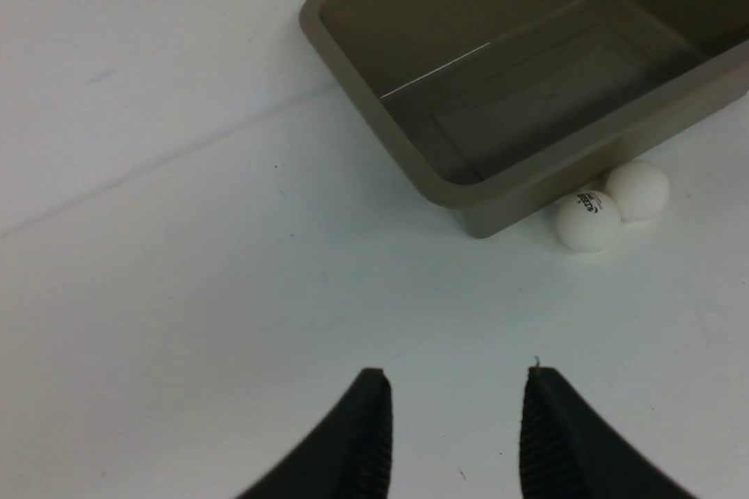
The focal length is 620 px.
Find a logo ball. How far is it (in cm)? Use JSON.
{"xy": [587, 220], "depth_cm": 38.5}
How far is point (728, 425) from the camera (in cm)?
34.5
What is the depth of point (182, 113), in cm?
47.8
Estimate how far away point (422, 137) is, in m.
0.49
